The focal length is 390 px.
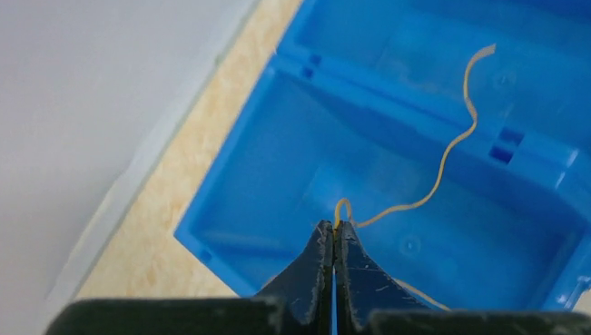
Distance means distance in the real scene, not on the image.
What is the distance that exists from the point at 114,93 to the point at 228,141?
0.788 feet

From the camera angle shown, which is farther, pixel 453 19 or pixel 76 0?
pixel 76 0

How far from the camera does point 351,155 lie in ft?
1.161

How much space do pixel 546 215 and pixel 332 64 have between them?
16.3 centimetres

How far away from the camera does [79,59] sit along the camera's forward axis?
16.54 inches

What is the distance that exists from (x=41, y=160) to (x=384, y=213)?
0.368m

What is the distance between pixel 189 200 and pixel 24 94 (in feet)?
0.600

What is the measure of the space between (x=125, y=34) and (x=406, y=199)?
0.337 m

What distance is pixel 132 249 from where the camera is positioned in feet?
1.579

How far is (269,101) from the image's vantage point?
28.7cm

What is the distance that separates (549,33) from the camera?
29.0 centimetres

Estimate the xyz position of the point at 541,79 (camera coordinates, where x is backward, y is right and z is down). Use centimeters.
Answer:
(-28.5, 19.0, -6.8)

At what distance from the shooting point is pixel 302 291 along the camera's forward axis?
0.271ft

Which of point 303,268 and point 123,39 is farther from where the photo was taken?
point 123,39

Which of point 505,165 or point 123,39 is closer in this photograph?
point 505,165

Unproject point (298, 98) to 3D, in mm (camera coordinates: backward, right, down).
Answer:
(-304, 3, -53)

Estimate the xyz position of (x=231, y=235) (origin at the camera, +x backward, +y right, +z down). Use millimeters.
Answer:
(-313, -50, 54)

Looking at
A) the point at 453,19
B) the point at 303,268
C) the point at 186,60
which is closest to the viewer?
the point at 303,268

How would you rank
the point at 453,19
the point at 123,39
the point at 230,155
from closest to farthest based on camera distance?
the point at 230,155 < the point at 453,19 < the point at 123,39

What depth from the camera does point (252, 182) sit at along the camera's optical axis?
0.311 m

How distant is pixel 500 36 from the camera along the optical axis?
31.0cm

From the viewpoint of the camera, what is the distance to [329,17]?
0.292m

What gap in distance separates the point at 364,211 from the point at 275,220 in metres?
0.079
